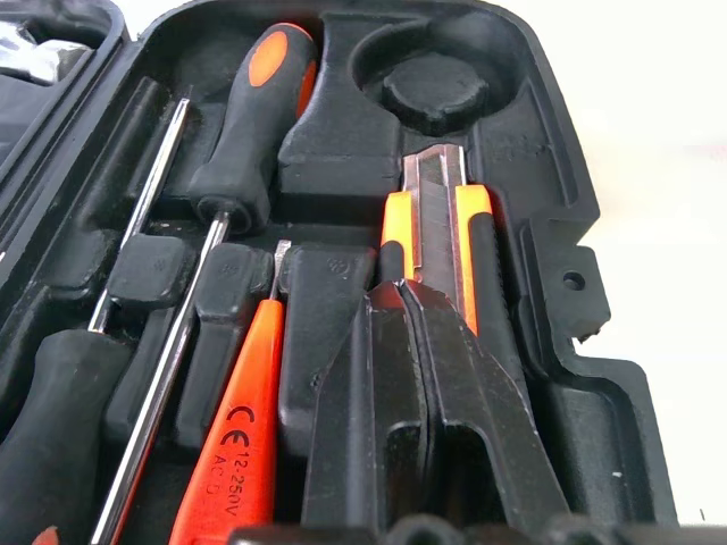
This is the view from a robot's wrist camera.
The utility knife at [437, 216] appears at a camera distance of 12.1 cm.
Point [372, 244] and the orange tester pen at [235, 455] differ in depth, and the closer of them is the orange tester pen at [235, 455].
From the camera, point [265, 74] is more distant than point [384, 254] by 3.7 cm.
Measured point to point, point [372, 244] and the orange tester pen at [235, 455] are 7.2 cm apart.
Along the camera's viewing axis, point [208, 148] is 15.0 cm out.
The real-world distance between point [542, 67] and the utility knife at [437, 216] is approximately 7.1 cm.
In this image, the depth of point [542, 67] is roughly 14.7 cm.
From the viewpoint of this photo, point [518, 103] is 14.7 cm away.
